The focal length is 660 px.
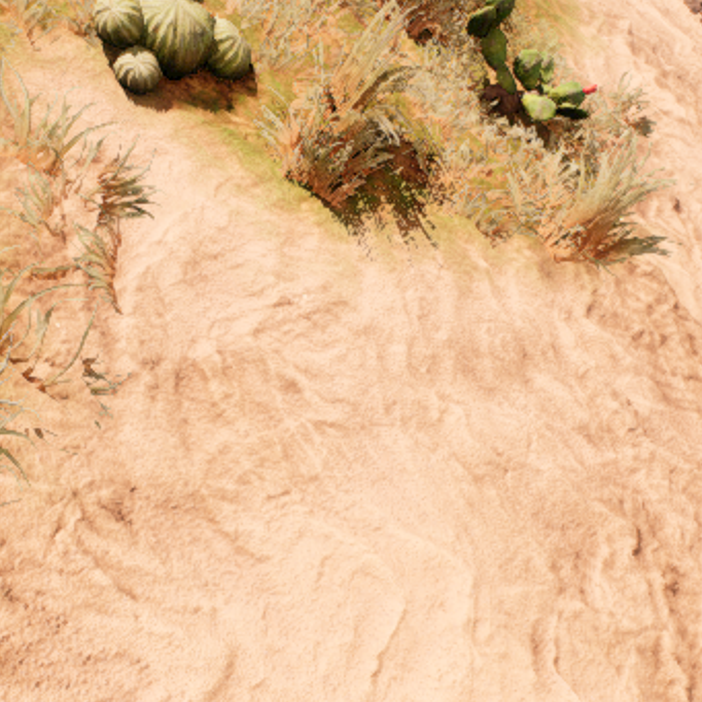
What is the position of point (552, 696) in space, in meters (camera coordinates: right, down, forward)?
(0.50, 0.88, 1.68)

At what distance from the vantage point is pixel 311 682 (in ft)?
4.55

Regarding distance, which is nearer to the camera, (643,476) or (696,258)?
(643,476)

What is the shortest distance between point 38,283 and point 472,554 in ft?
4.31

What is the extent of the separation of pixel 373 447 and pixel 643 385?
4.17 feet

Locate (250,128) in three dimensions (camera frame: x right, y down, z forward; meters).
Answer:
(-0.34, -0.72, 2.19)

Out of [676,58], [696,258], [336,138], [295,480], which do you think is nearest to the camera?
[295,480]

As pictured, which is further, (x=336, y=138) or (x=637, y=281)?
(x=637, y=281)

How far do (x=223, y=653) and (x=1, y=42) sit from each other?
69.3 inches

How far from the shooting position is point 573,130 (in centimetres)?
317

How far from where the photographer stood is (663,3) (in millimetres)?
4972

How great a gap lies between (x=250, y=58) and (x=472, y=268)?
41.3 inches

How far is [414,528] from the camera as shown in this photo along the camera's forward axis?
5.70ft

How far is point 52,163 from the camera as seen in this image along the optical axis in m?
1.69

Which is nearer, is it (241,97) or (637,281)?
(241,97)

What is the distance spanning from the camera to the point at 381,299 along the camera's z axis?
2.09m

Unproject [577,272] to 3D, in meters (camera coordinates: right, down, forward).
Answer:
(0.86, -0.29, 2.71)

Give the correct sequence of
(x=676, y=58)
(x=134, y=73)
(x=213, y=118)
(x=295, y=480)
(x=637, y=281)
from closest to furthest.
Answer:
(x=295, y=480) < (x=134, y=73) < (x=213, y=118) < (x=637, y=281) < (x=676, y=58)

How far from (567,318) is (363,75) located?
1.14m

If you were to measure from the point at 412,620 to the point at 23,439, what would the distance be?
3.29 feet

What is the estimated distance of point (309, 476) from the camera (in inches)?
65.0

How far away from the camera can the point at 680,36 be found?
4.77 metres

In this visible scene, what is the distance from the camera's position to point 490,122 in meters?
2.94
